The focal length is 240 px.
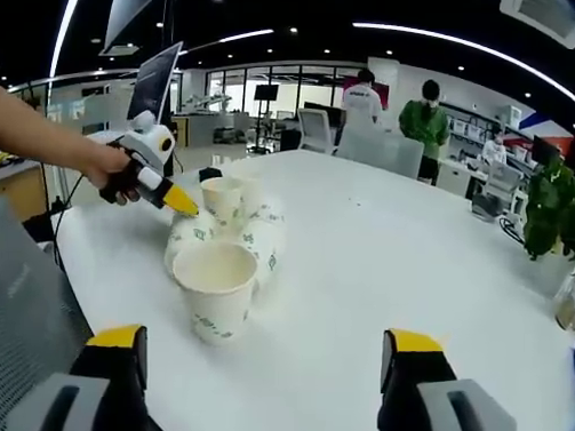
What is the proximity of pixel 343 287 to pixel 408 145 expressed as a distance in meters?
1.016

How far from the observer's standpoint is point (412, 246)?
0.440 m

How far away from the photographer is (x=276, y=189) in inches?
25.27

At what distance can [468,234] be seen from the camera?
531 mm

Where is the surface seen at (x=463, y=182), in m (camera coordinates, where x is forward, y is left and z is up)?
(2.226, -2.053, 0.369)

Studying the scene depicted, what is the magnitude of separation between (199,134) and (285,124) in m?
1.695

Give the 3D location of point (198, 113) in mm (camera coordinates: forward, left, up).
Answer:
(4251, 1737, 2037)

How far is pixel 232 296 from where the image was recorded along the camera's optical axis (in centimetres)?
18.4

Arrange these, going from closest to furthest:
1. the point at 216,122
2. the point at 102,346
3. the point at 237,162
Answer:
the point at 102,346 → the point at 237,162 → the point at 216,122

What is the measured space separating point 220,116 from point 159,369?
4955 millimetres

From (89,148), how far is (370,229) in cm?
53.9

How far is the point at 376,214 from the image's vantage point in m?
0.572

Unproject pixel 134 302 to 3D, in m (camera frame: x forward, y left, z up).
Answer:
(0.229, 0.178, -0.104)

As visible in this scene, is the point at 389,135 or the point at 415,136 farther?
the point at 415,136

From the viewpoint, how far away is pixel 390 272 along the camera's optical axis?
1.162 ft

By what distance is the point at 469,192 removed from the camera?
2228 mm

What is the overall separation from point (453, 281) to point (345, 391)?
0.955ft

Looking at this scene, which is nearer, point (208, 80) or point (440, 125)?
point (440, 125)

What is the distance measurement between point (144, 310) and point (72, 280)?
13.6cm

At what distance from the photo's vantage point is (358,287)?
315mm

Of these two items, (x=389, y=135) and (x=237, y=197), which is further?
(x=389, y=135)

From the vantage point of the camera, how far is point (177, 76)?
438.0cm

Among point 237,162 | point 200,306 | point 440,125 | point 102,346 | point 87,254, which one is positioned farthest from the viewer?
point 440,125
